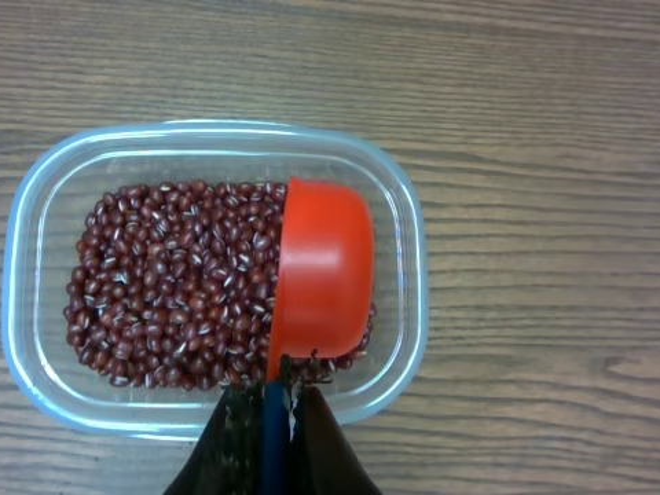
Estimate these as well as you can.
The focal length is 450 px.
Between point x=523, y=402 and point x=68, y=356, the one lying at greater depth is point x=523, y=402.
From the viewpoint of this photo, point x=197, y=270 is 19.0 centimeters away.
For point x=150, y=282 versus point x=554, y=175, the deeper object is point x=554, y=175.
